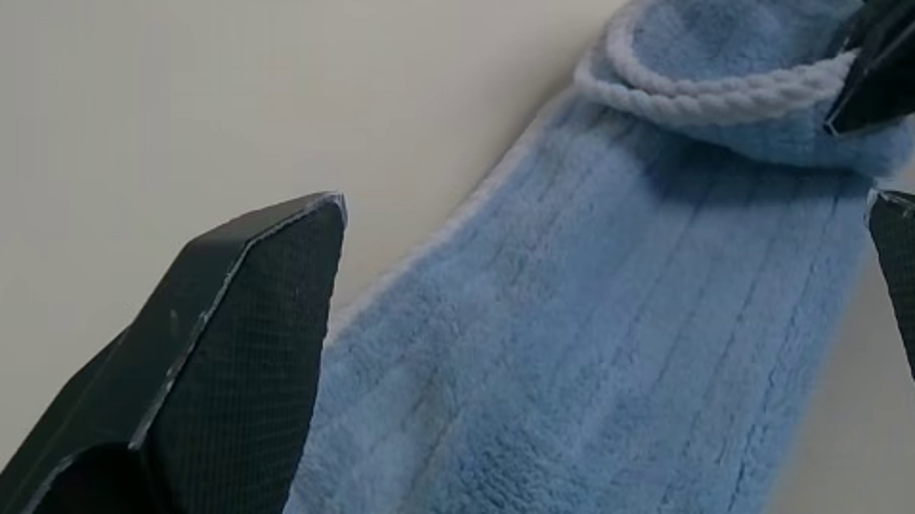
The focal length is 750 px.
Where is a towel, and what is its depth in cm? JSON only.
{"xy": [560, 406], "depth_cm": 17.2}
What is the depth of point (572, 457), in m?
0.163
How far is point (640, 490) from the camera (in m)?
0.160
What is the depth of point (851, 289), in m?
0.215
